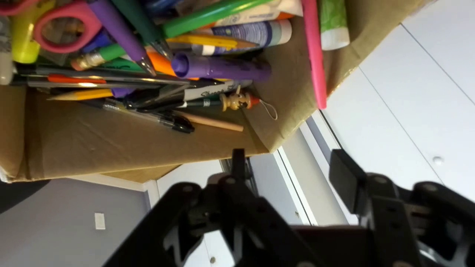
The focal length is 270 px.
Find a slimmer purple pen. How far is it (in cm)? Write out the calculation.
Location: (117, 32)
Edges: (117, 42), (131, 31)
Size in pixels = sqrt((131 - 117)**2 + (42 - 31)**2) = 18 px
Real size ~ 1.1 cm
Depth = focal length * real size / size in pixels = 270 * 1.1 / 18 = 16.5 cm
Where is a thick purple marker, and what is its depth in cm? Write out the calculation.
Location: (222, 67)
Edges: (219, 78), (222, 57)
Size in pixels = sqrt((222 - 219)**2 + (78 - 57)**2) = 21 px
Real size ~ 1.7 cm
Depth = focal length * real size / size in pixels = 270 * 1.7 / 21 = 21.9 cm
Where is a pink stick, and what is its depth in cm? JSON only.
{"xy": [315, 56], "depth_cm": 18.8}
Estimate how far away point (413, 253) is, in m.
0.073
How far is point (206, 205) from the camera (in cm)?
11.5
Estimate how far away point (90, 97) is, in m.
0.217
